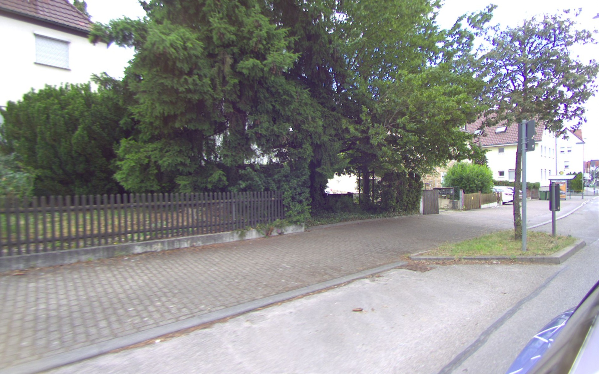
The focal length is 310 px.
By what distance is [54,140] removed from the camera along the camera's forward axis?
26.8ft

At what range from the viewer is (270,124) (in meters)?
7.89

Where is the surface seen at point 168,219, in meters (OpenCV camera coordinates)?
(-3.06, 0.85, 7.46)

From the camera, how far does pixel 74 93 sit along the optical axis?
816 cm

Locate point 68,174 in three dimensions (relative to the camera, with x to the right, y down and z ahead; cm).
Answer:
(-623, -23, 850)

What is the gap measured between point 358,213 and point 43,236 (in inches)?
365

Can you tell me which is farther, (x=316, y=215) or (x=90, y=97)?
(x=316, y=215)

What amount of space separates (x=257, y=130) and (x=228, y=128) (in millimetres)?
878

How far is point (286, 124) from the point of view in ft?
25.6

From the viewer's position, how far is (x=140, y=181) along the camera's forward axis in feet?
26.7

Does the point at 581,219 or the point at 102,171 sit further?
the point at 581,219

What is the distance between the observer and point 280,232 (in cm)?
839

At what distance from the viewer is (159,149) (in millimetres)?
7918

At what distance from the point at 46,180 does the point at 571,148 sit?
82.1 m

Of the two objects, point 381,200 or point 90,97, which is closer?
point 90,97

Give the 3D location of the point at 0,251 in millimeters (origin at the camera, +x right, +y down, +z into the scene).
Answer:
(-4913, 1084, 5164)

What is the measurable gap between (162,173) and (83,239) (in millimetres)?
3227

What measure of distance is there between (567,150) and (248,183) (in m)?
77.8

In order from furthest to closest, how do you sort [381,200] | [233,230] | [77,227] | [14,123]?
[381,200], [14,123], [233,230], [77,227]

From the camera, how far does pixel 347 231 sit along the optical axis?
30.2 ft

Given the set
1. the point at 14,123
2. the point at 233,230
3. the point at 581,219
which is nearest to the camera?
the point at 233,230

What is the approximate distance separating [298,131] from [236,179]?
2.18 m

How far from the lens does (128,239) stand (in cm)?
617
